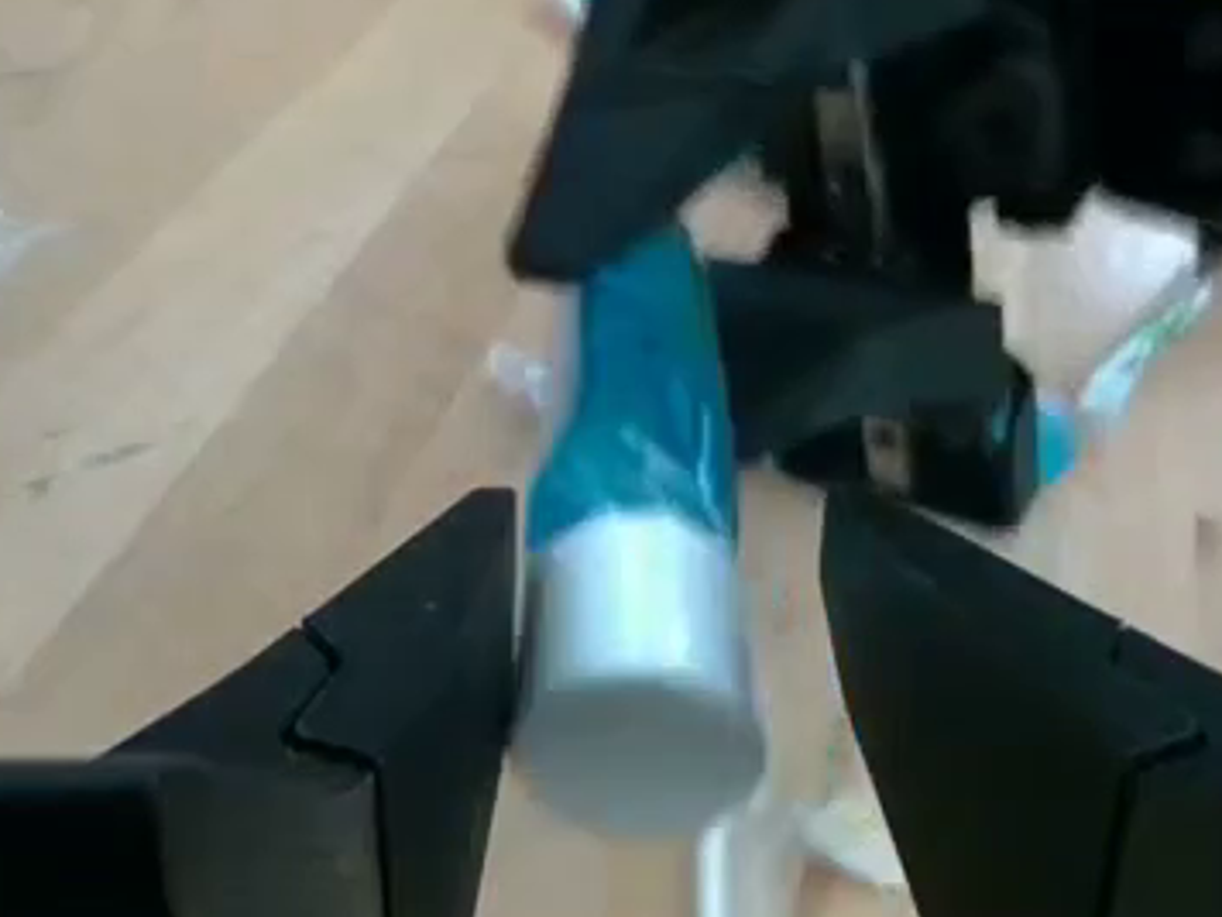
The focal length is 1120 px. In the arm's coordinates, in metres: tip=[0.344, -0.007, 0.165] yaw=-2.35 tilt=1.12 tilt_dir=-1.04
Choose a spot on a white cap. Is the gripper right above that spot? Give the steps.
White cap: at (633, 637)
Spot straight below the gripper: (664, 524)
Offset right in the picture ≈ -0.006 m
Offset up in the picture ≈ -0.015 m
Picture right, in the arm's axes = (cos(yaw), sin(yaw)) = (cos(-2.35), sin(-2.35)) = (-0.703, -0.711)
Picture up, in the arm's axes = (-sin(yaw), cos(yaw)) = (0.711, -0.703)
Move = offset right * picture right + offset up * picture up = -0.006 * (-0.703, -0.711) + (-0.015) * (0.711, -0.703) = (-0.006, 0.015) m
Target = tip + move = (0.344, -0.007) + (-0.006, 0.015) = (0.338, 0.008) m
Length of the move = sqrt((-0.006)^2 + 0.015^2) = 0.016 m
Lined up (within 0.02 m)? 0.016 < 0.02, so yes
